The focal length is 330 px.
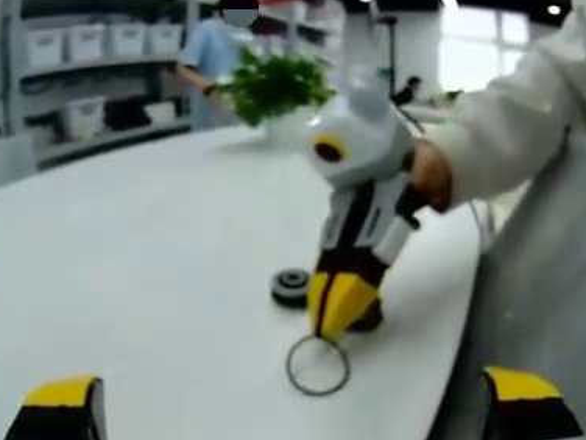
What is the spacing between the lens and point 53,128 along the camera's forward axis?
6.718 feet

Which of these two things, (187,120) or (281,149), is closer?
(281,149)

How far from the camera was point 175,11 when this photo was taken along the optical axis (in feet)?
7.79

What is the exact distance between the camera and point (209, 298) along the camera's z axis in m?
0.30

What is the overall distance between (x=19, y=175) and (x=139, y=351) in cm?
116.9

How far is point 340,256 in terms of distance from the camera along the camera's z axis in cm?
25.0

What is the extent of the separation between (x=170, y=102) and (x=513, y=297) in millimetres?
2929

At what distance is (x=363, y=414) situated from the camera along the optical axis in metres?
0.18

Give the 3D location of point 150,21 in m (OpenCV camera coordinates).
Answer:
(-1.243, -1.762, 2.343)

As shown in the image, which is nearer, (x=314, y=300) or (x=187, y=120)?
(x=314, y=300)

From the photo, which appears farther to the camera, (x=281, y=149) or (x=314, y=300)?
(x=281, y=149)

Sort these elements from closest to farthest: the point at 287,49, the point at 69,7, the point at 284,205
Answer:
the point at 284,205, the point at 69,7, the point at 287,49

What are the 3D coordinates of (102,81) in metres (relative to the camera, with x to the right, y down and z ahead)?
(-1.598, -1.172, 2.280)

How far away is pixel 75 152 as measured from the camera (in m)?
2.14

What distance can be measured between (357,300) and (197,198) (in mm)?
419

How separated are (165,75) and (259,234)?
2935 millimetres

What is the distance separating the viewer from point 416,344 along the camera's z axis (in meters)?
0.24

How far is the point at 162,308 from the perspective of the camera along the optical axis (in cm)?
28.4

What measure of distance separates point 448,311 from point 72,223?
558 mm

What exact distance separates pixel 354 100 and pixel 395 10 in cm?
548.8

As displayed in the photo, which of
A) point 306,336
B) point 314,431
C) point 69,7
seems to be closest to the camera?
point 314,431

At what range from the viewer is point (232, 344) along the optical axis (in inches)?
9.71

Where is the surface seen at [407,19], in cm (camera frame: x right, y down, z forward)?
(181.1, -314.3, 429.0)
